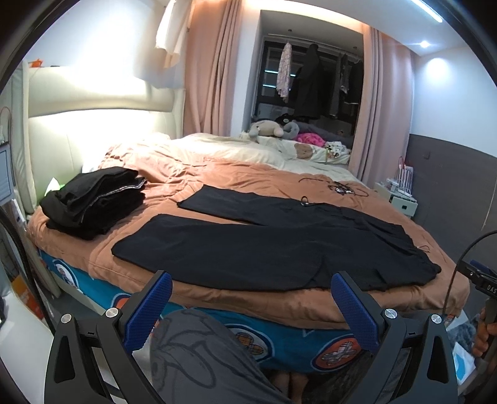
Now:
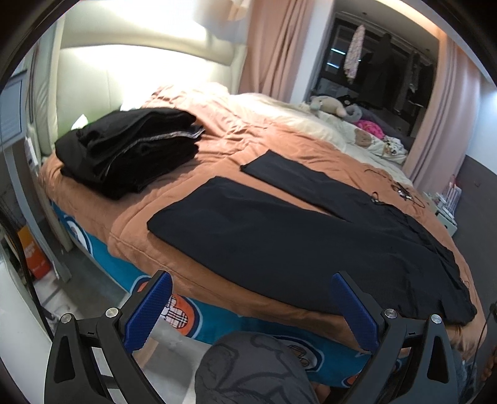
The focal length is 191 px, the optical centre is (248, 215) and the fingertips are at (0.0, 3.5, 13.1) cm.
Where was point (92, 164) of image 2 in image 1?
[72, 215]
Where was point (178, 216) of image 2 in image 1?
[132, 243]
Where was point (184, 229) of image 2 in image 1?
[134, 250]
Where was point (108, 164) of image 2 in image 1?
[82, 214]
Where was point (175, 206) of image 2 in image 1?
[129, 237]
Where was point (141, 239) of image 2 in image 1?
[109, 261]
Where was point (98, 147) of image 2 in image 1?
[74, 204]
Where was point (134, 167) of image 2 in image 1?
[99, 214]
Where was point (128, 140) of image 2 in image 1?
[92, 197]
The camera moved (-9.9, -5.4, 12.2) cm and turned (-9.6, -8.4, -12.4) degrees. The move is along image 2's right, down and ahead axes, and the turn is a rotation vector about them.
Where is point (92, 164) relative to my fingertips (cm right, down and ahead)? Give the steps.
Same point in image 1: (72, 215)
Lens distortion: too large to triangulate
Depth ≈ 18.7 cm
Right of the camera ≈ -21.1 cm
Down from the camera ≈ -6.9 cm
Offset = (right, down, depth) - fingertips = (-21.1, -6.9, 18.7) - (0.0, 3.5, 13.1) = (-21.1, -10.4, 5.6) cm
Between the fingers? no
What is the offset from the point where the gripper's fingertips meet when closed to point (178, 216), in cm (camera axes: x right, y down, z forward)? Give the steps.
Same point in image 1: (132, 243)
Lens distortion: large, but it has little effect on this depth
Corrected for the turn = (132, 243) rotated by (9.6, 8.4, 12.4) degrees = (168, 189)
Shift in y = 189 - 216 = -27 px
Pixels from centre = 189 - 215 = -26 px
Depth = (focal length * move down - pixels from centre * move ahead) / shift = (191 * (-5.4) - (-26) * 12.2) / (-27) = (-1031.4 - (-317.2)) / (-27) = -714.2 / (-27) = 26.5 cm
Right of the camera ≈ -10.1 cm
Down from the camera ≈ 0.2 cm
Offset = (right, down, depth) - fingertips = (-10.1, 0.2, 26.5) - (0.0, 3.5, 13.1) = (-10.1, -3.3, 13.4) cm
Between the fingers? no
